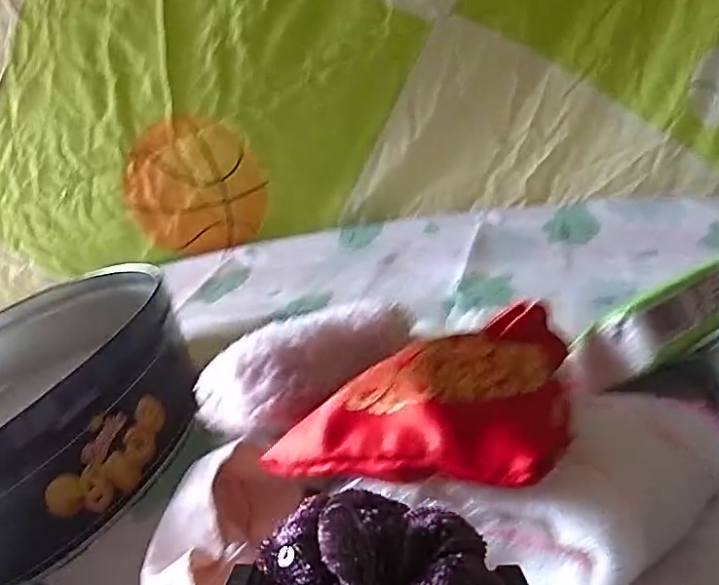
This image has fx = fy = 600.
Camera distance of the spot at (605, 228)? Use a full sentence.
The spot at (605, 228) sits 0.415 m from the camera.
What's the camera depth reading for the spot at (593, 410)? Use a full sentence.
The camera is separated from the spot at (593, 410) by 0.195 m.
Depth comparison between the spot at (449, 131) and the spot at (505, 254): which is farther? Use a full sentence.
Between the spot at (505, 254) and the spot at (449, 131), the one that lies farther from the camera is the spot at (449, 131).
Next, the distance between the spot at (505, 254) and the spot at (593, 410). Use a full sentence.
Measured point to point, the spot at (505, 254) and the spot at (593, 410) are 0.220 m apart.
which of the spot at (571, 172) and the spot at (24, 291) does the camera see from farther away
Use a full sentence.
Of the two, the spot at (571, 172) and the spot at (24, 291), the farther is the spot at (24, 291).
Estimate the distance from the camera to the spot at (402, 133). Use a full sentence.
The depth of the spot at (402, 133) is 0.486 m.
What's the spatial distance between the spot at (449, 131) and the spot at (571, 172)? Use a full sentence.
The vector from the spot at (449, 131) to the spot at (571, 172) has a length of 0.104 m.
